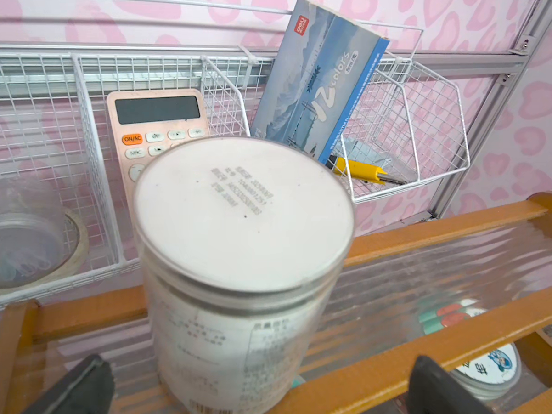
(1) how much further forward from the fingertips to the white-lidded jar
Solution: 2.8 cm.
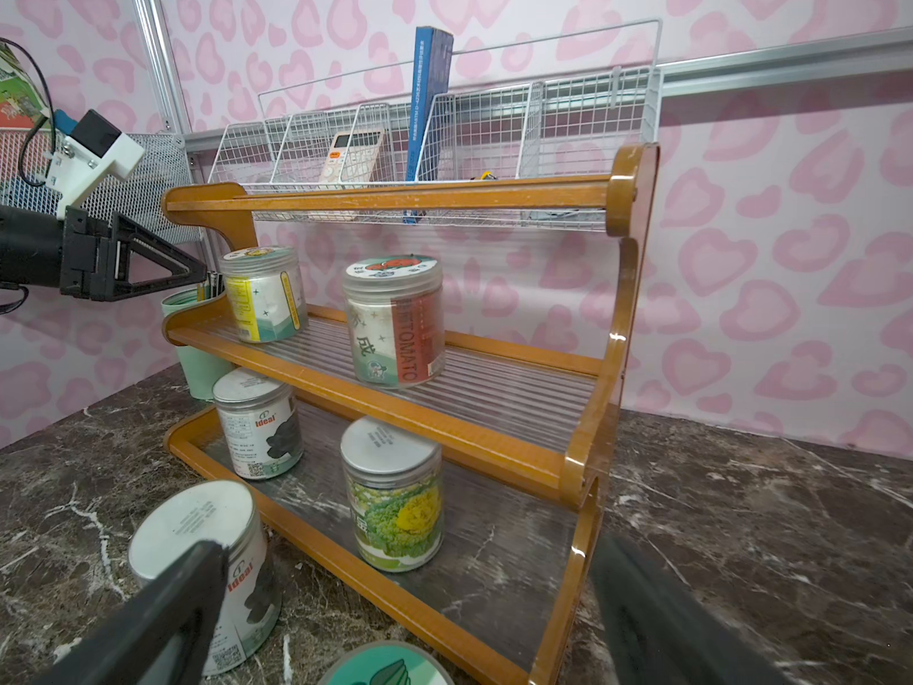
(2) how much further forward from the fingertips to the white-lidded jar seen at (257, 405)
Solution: 27.6 cm.
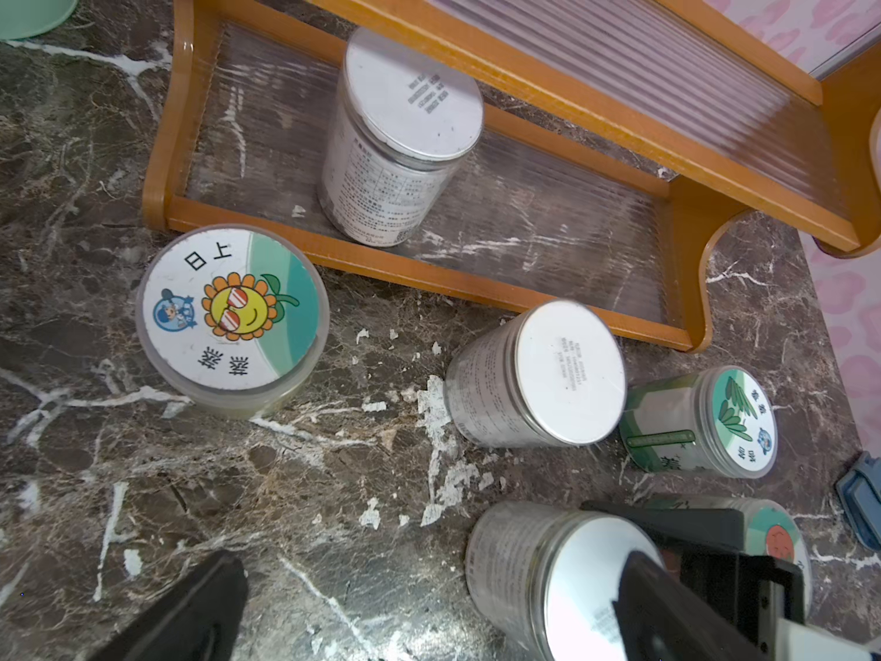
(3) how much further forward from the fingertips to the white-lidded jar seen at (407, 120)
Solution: 17.4 cm.
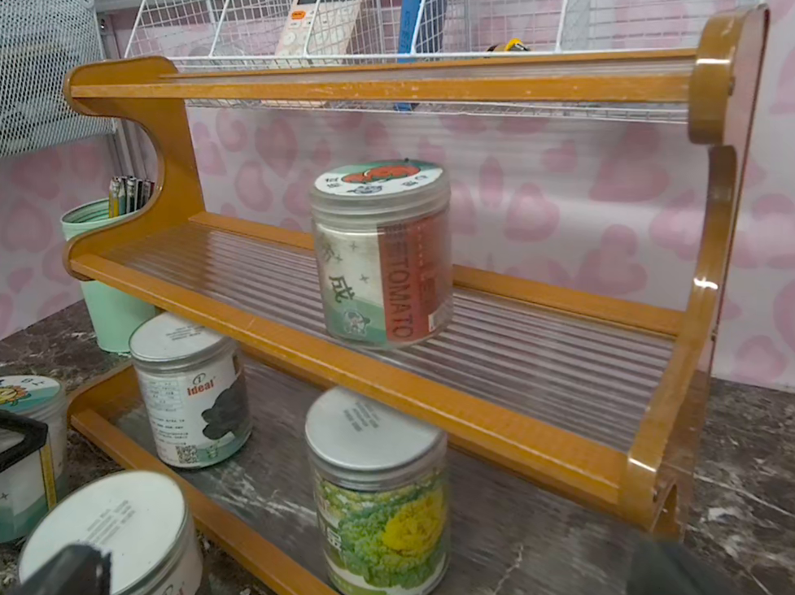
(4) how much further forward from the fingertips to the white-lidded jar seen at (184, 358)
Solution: 27.9 cm.
